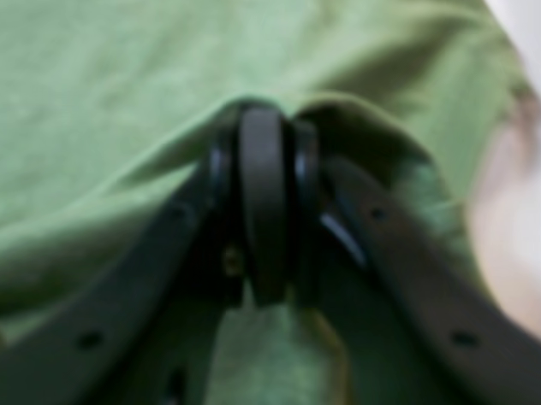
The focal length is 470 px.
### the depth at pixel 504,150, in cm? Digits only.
16.2

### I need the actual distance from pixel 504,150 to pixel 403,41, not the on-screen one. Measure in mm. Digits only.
53

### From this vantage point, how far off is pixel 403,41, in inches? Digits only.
6.6

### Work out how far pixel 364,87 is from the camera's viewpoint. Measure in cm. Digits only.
15.8

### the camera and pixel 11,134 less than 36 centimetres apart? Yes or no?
Yes.

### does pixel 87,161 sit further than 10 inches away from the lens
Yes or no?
No.

